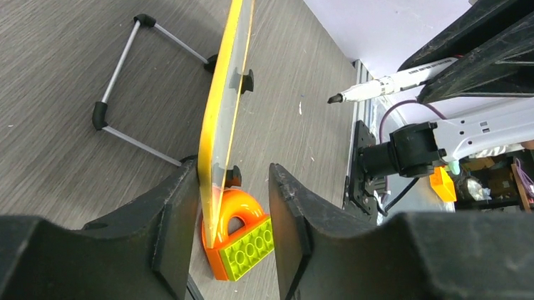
(1) Where is the marker @ <408, 78> left-right relative to the gripper fingers, and how far? Give it in centimetres.
Solution: right by 8.6 cm
(2) What distance is the lime-green studded brick @ <243, 254> from the camera at? Give it in centimetres.
Solution: 30.8 cm
(3) How far is the marker @ <408, 78> in front of your fingers, counting only the direction they point? Give it in centimetres.
Solution: 3.3 cm
